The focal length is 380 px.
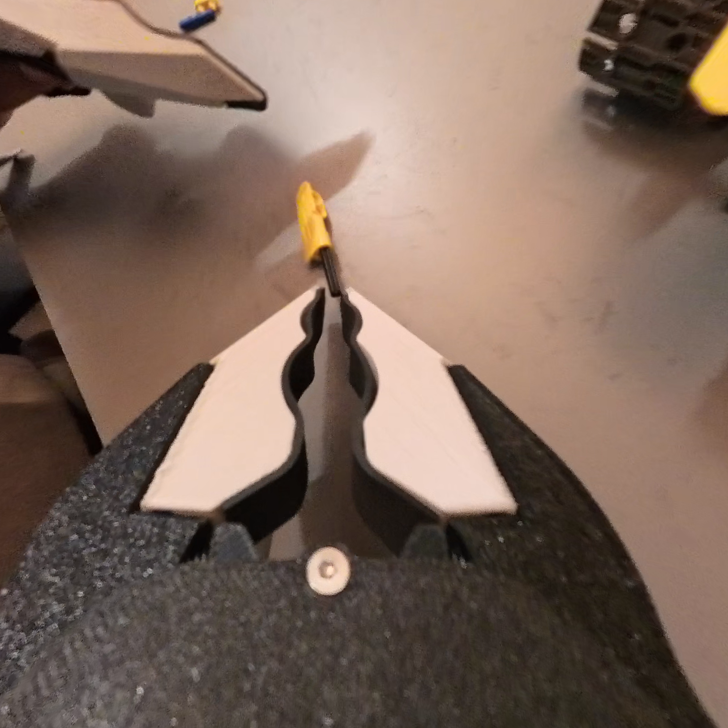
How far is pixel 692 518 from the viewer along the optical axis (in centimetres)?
12.5

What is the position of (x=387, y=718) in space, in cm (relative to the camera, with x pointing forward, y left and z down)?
(4.4, -0.2, 3.7)

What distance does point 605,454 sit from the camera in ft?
0.43

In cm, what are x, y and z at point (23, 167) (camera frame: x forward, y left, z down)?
(22.6, 23.0, -13.3)

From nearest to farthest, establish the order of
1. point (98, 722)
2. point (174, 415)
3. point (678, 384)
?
1. point (98, 722)
2. point (174, 415)
3. point (678, 384)

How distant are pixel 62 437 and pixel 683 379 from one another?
24.9 cm

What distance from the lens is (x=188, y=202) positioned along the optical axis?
7.45 inches

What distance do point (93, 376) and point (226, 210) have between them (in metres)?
0.11

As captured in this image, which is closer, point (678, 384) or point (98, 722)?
point (98, 722)

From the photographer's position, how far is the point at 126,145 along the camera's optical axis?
8.18 inches

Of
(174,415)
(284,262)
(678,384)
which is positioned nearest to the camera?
(174,415)

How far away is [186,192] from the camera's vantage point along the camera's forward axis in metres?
0.19

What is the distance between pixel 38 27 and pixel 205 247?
95 millimetres

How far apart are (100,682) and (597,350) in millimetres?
149

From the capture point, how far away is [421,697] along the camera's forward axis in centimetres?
4.6

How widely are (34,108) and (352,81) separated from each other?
239 mm

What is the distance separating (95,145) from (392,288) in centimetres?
21.8

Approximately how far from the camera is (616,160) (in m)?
0.15

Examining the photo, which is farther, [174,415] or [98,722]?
[174,415]

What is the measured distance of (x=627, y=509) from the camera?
12.9 centimetres

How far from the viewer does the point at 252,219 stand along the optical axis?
17.8cm

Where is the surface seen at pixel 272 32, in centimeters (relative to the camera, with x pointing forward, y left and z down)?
(19.7, 5.3, -19.2)
